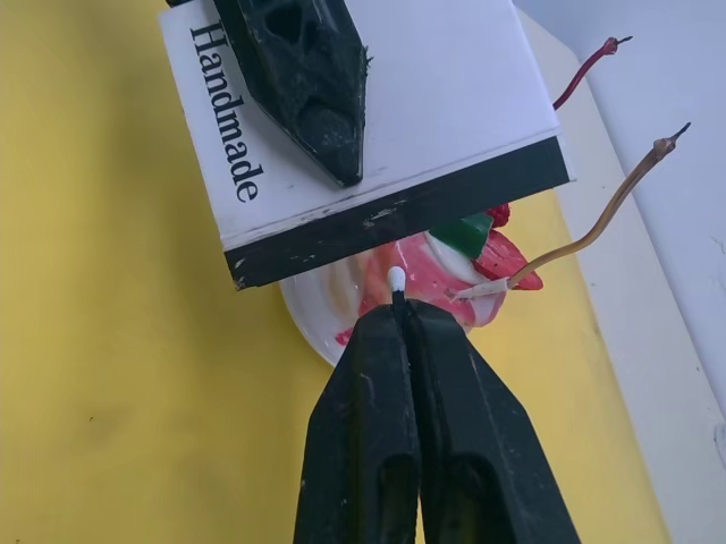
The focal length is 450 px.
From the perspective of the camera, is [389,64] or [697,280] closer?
[389,64]

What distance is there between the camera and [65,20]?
0.652 feet

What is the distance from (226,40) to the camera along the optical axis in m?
0.113

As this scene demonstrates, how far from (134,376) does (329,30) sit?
0.132 m

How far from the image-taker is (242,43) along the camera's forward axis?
105mm

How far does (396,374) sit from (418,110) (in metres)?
0.068

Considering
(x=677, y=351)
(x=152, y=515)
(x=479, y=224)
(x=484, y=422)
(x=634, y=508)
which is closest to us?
(x=484, y=422)

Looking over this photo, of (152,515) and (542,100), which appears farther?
(152,515)

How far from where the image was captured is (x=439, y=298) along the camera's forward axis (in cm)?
18.2

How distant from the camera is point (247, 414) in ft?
0.582

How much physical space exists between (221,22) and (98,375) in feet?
0.396

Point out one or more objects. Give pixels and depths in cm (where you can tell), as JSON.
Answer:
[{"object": "dark striking strip", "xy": [398, 217], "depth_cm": 11.0}, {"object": "match", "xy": [396, 279]}, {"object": "cake", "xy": [437, 277], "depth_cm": 18.5}]

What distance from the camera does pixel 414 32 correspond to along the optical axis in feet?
0.361

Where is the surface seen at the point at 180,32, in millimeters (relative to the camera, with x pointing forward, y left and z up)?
(116, 48, 63)

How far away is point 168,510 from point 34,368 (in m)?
0.064

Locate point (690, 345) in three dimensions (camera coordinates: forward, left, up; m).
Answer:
(0.535, -0.401, -0.090)

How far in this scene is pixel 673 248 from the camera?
59.4cm

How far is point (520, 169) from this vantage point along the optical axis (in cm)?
10.9
